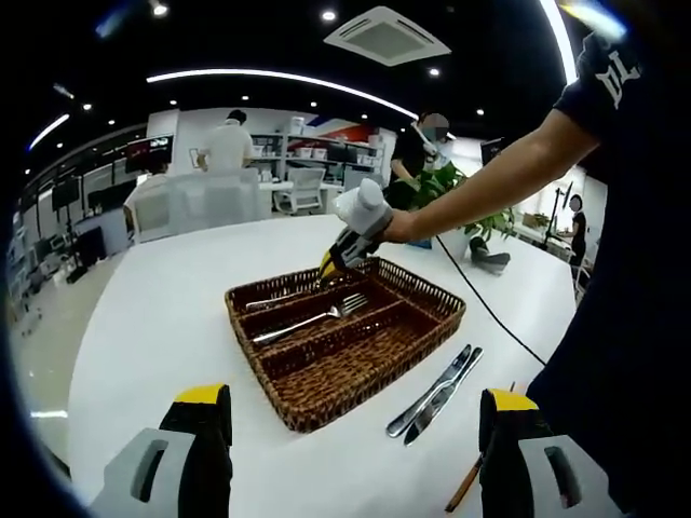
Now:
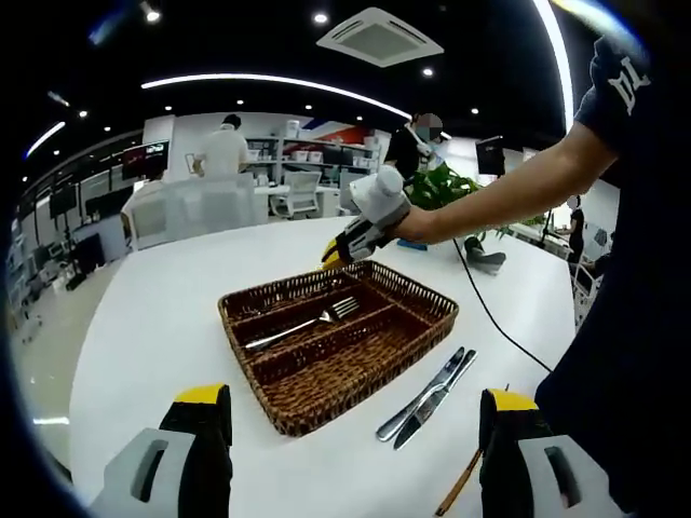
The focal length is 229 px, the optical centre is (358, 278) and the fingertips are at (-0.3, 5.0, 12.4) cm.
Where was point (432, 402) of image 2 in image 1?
[440, 399]
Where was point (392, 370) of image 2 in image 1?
[402, 366]
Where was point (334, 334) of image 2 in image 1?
[343, 328]
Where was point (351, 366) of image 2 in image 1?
[360, 361]
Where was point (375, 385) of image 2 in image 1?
[385, 381]
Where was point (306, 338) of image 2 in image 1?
[314, 333]
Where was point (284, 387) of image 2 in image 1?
[292, 383]
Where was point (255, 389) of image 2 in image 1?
[264, 383]
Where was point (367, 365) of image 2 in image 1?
[376, 360]
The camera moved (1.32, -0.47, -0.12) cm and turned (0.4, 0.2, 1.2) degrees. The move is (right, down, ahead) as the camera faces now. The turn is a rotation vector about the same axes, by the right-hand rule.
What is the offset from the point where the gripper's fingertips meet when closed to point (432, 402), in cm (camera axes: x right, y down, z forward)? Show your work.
In image 1: (440, 399)
Lens distortion: too large to triangulate
Depth by eye ~ 25.1 cm
Right of the camera ~ 9.5 cm
Down from the camera ~ 15.9 cm
From the fingertips = (right, down, depth) - fingertips = (9.5, 15.9, 25.1) - (-0.3, 5.0, 12.4) = (9.8, 10.9, 12.7) cm
Between the fingers? no
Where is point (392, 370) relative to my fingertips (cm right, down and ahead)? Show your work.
In image 1: (402, 366)
Lens distortion: too large to triangulate
Depth by eye ~ 27.3 cm
Right of the camera ~ 4.4 cm
Down from the camera ~ 11.7 cm
From the fingertips = (right, down, depth) - fingertips = (4.4, 11.7, 27.3) - (-0.3, 5.0, 12.4) = (4.7, 6.7, 14.9) cm
Between the fingers? no
